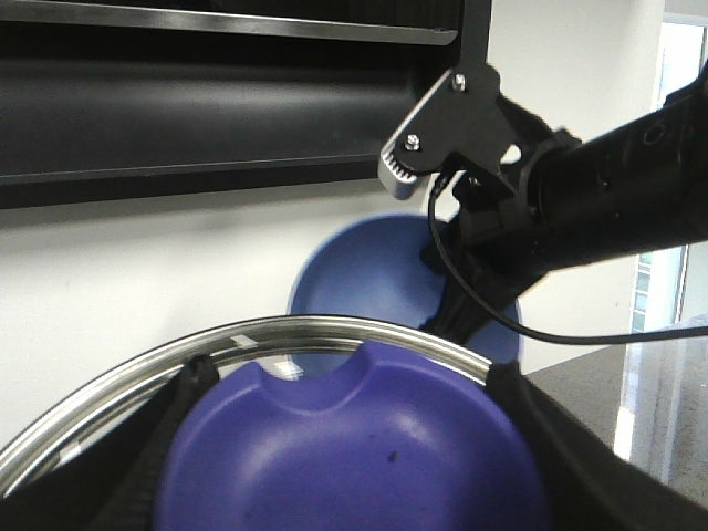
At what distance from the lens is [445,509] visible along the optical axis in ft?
0.288

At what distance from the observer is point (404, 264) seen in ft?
1.234

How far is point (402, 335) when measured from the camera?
183 mm

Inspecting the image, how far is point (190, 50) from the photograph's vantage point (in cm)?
41.9

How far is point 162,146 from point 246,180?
2.64 inches

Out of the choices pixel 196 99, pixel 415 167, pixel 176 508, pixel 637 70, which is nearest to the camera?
pixel 176 508

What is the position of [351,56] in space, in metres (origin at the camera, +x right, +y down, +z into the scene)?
(-0.003, -0.166, 0.486)

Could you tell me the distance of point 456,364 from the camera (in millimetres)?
175

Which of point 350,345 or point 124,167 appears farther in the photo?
point 124,167

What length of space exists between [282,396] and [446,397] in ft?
0.092

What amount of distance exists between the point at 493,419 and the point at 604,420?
25.48 inches

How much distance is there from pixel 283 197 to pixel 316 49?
0.139 m

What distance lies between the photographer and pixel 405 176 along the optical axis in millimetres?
255

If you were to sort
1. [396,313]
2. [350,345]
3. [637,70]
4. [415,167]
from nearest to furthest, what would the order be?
[350,345] < [415,167] < [396,313] < [637,70]

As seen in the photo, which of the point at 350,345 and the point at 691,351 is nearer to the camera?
the point at 350,345

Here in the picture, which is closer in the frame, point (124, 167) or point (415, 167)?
point (415, 167)

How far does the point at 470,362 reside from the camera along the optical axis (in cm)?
17.5

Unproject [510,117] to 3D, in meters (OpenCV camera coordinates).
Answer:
(0.075, -0.060, 0.262)

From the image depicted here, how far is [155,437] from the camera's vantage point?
0.261 ft

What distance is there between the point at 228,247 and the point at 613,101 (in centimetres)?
52.8

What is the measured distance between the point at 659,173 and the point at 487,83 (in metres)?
0.089

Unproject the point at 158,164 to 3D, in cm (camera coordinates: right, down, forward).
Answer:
(-14.7, -5.9, 41.0)

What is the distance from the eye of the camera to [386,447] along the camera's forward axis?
0.091 metres
